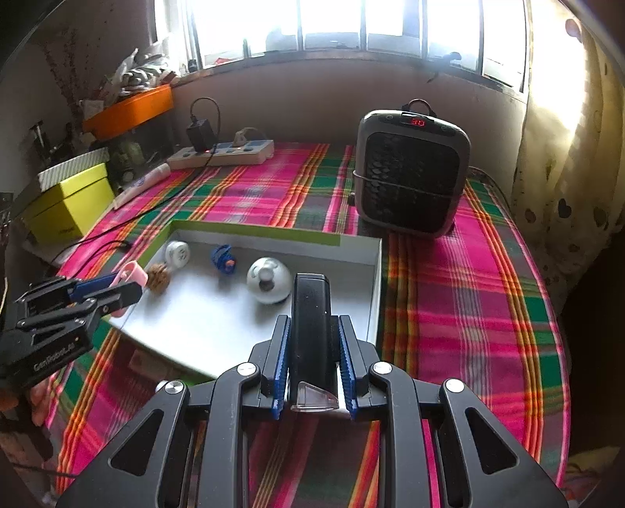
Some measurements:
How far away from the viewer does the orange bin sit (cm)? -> 35.3
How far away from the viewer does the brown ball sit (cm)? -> 21.0
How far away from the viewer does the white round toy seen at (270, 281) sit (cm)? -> 20.3
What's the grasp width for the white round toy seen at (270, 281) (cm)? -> 3.9
